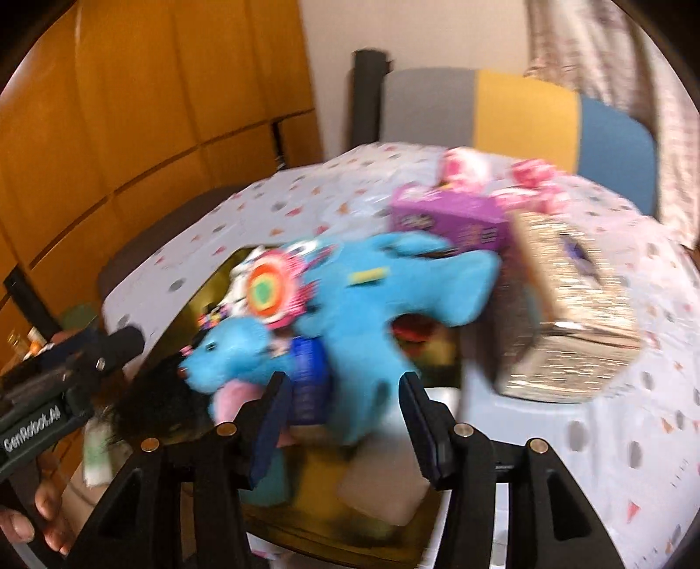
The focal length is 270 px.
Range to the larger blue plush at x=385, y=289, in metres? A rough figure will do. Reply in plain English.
The larger blue plush at x=385, y=289 lies at roughly 0.19 meters from the camera.
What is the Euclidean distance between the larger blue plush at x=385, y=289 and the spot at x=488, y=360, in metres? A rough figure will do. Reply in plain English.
As the crow flies, the larger blue plush at x=385, y=289 to the spot at x=488, y=360 is 0.13 meters.
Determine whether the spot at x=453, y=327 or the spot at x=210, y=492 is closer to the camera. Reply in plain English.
For the spot at x=453, y=327 versus the spot at x=210, y=492, closer to the camera is the spot at x=210, y=492.
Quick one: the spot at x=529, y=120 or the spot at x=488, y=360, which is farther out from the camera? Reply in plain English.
Of the two, the spot at x=488, y=360 and the spot at x=529, y=120, the farther is the spot at x=529, y=120.
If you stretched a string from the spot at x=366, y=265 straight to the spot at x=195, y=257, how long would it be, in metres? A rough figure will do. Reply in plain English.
The distance of the spot at x=366, y=265 from the spot at x=195, y=257 is about 0.39 meters.
